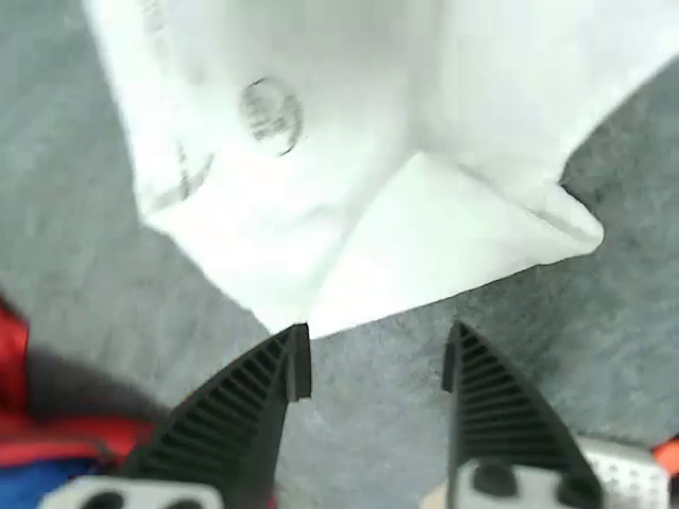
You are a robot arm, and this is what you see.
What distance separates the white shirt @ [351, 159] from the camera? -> Approximately 19.6 cm.
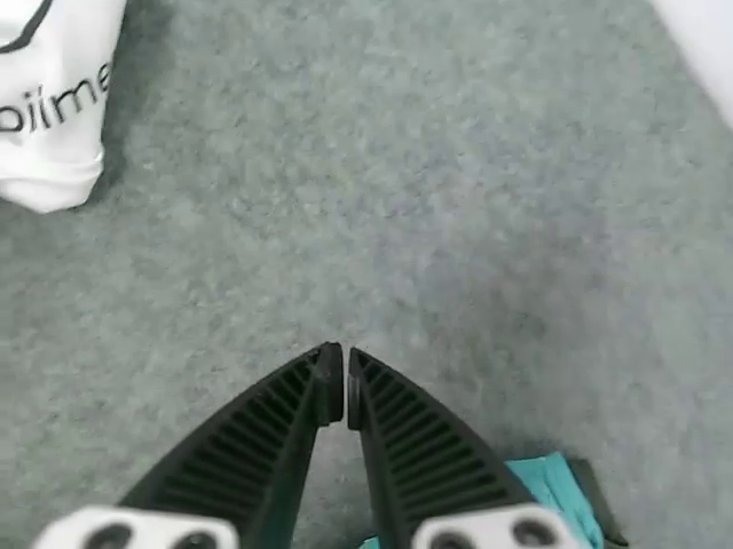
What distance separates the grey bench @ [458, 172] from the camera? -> Approximately 30.4 cm.
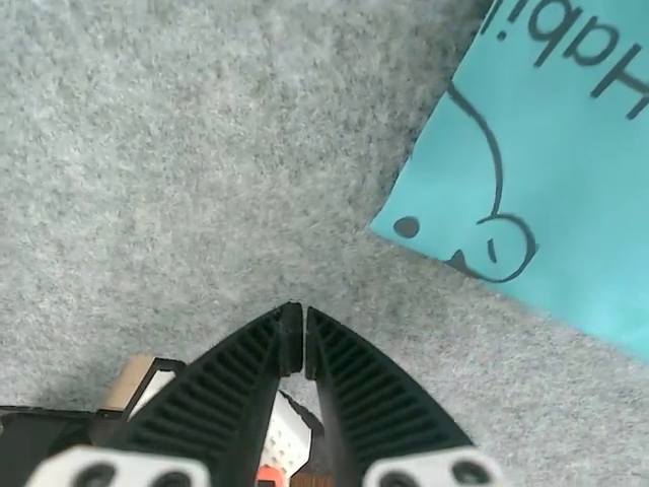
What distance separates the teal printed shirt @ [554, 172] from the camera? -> Approximately 15.5 cm.
